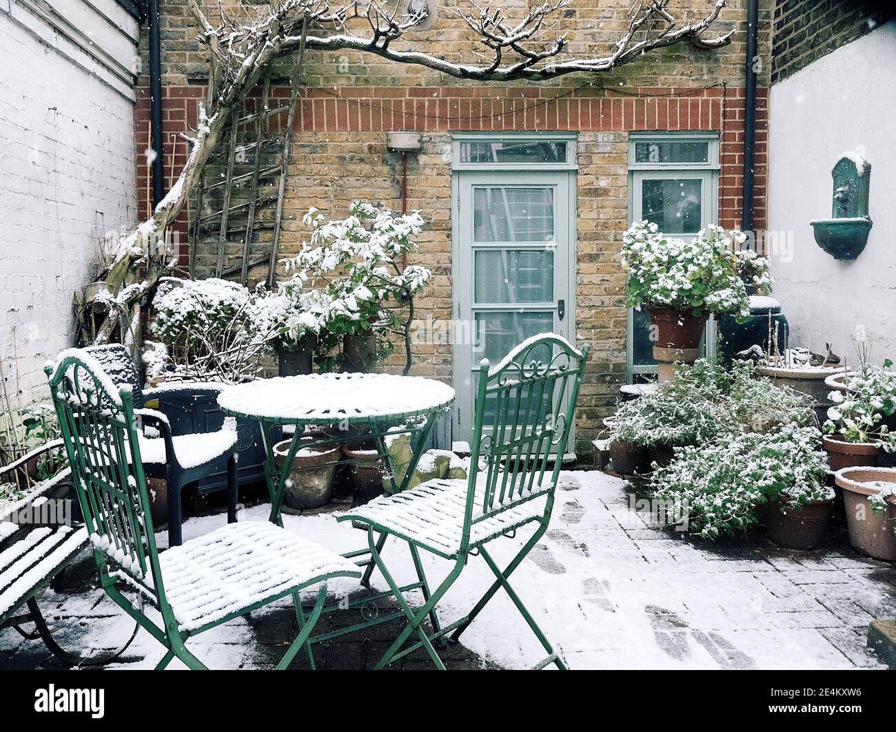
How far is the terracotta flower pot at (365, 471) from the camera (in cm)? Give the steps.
Endpoints: (354, 441), (370, 499)
Actual size ≈ 36.1 cm
Size in the image = √((370 - 354)² + (499 - 441)²) = 60 px
Focal length ≈ 750 px
Distance = focal length · actual size / size in the image = 750 · 36.1 / 60 = 451.2 cm
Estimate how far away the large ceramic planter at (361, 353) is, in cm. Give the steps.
Endpoints: (367, 329), (367, 372)
Actual size ≈ 27.0 cm
Size in the image = 372 - 329 = 43 px
Distance = focal length · actual size / size in the image = 750 · 27.0 / 43 = 470.9 cm
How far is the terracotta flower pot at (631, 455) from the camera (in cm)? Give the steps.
Endpoints: (609, 456), (649, 456)
Actual size ≈ 26.1 cm
Size in the image = 649 - 609 = 40 px
Distance = focal length · actual size / size in the image = 750 · 26.1 / 40 = 489.4 cm
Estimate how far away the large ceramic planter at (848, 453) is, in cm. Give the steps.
Endpoints: (822, 444), (881, 453)
Actual size ≈ 30.3 cm
Size in the image = √((881 - 822)² + (453 - 444)²) = 60 px
Distance = focal length · actual size / size in the image = 750 · 30.3 / 60 = 378.8 cm
